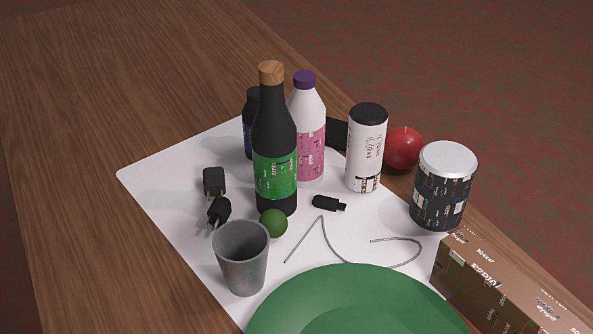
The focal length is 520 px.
From this vantage point, how far off is the cup at (x=242, y=247)?
[A] 0.343 m
[B] 1.269 m
[C] 2.438 m
[D] 0.660 m
D
Depth estimate for the bottle at (x=274, y=144), please.
[A] 1.095 m
[B] 0.654 m
B
quick check: the spot at (x=443, y=156) or the spot at (x=513, y=311) closer to cam?
[A] the spot at (x=513, y=311)
[B] the spot at (x=443, y=156)
A
